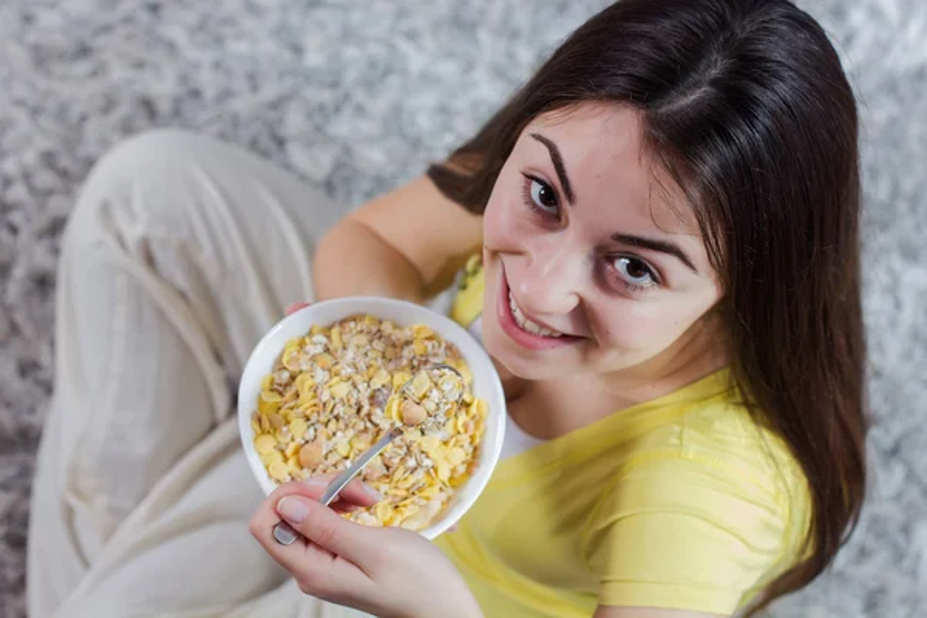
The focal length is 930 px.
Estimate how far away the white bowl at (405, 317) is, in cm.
67.3
